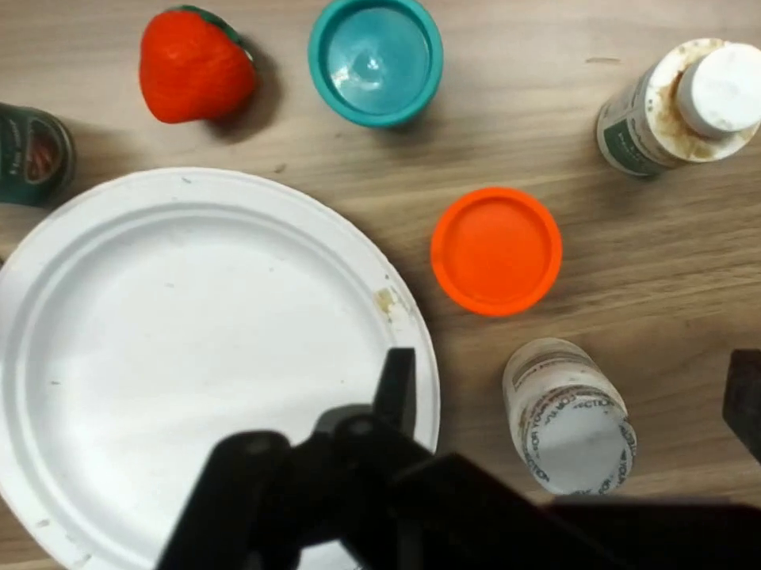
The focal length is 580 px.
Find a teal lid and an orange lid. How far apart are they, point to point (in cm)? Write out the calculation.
Teal lid: at (375, 38), depth ≈ 22.2 cm
Orange lid: at (495, 250), depth ≈ 22.8 cm
Difference across the image ≈ 9.3 cm
Depth difference = 22.8 - 22.2 = 0.6 cm
Straight-line distance = sqrt(difference across the image^2 + depth difference^2) = sqrt(9.3^2 + 0.6^2) = 9.3 cm
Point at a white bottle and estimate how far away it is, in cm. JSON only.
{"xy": [572, 432], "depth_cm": 20.3}
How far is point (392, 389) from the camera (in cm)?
13.1
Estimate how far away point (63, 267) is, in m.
0.265
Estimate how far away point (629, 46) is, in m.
0.269
